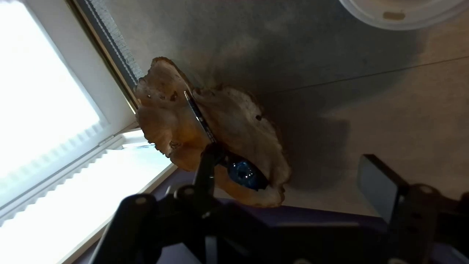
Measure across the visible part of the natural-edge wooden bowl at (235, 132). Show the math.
Actual span ~ 28.4 cm
Opposite edges: (136, 86), (290, 173)
Span in the image = sqrt((290 - 136)**2 + (173 - 86)**2) = 177 px
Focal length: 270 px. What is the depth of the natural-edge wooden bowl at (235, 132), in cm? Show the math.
Distance from the camera = focal length * actual span / span in the image = 270 * 28.4 / 177 = 43.3 cm
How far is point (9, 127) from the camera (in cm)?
140.3
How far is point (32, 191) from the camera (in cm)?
145.8
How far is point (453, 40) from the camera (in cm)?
24.8
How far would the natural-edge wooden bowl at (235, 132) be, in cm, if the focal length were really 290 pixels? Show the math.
Distance from the camera = focal length * actual span / span in the image = 290 * 28.4 / 177 = 46.5 cm
